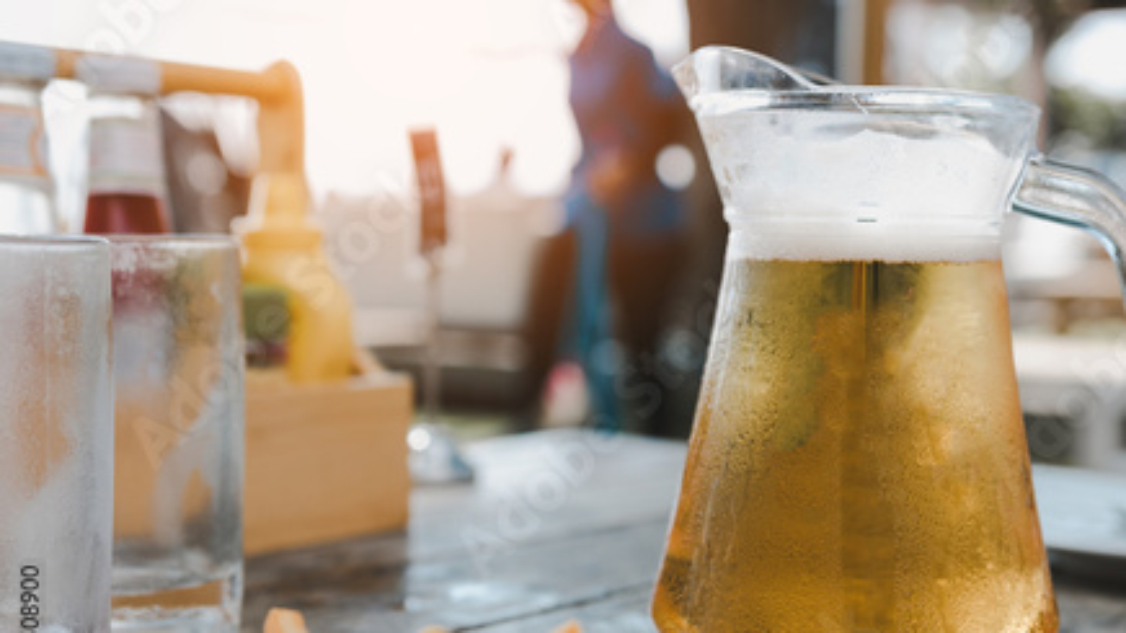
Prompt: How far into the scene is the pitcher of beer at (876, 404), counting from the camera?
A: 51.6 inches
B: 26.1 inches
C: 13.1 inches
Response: B: 26.1 inches

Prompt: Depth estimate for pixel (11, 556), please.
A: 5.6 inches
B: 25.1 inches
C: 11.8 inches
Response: B: 25.1 inches

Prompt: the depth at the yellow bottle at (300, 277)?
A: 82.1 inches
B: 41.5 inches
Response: B: 41.5 inches

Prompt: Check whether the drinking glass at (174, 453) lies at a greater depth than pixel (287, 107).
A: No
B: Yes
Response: A: No

